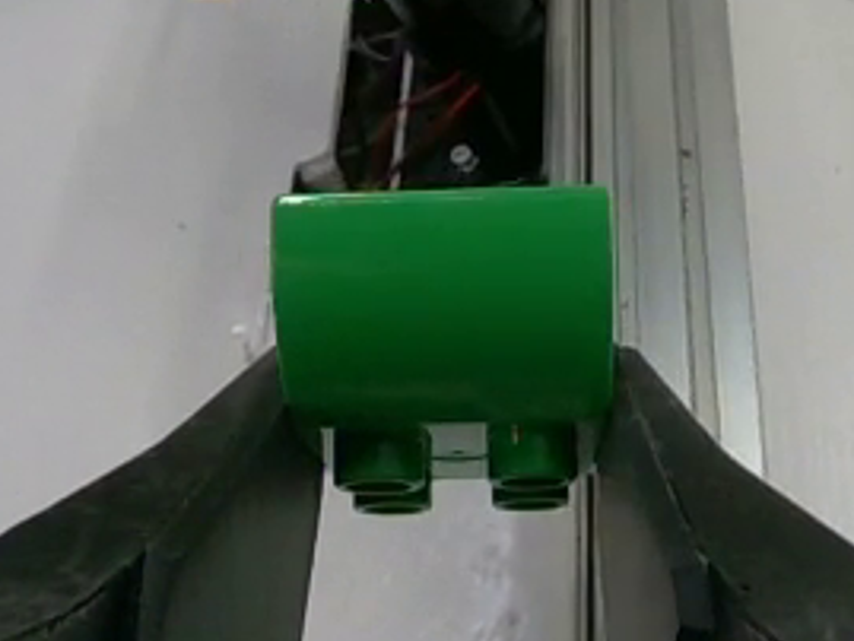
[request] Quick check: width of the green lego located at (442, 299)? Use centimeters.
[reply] 3 centimeters
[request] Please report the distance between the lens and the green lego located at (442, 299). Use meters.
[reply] 0.12 meters
